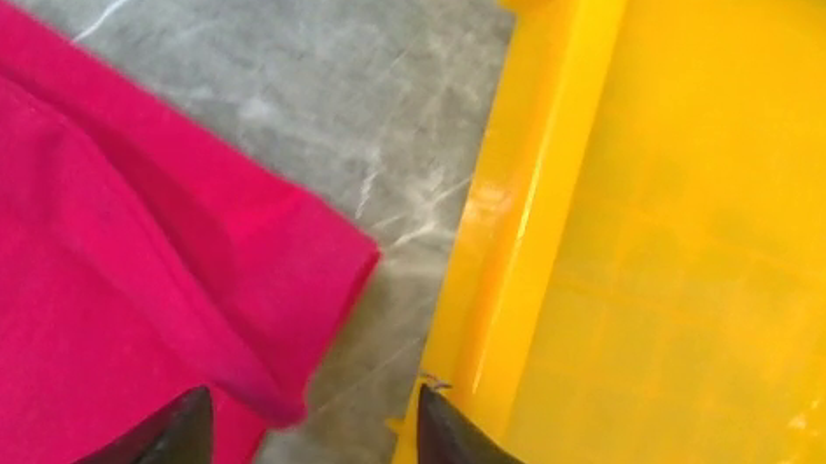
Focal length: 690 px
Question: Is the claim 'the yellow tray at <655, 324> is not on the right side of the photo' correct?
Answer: No.

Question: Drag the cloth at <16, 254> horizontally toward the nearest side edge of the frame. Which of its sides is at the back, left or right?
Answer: Right.

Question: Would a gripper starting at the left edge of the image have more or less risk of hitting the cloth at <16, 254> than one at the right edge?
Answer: More.

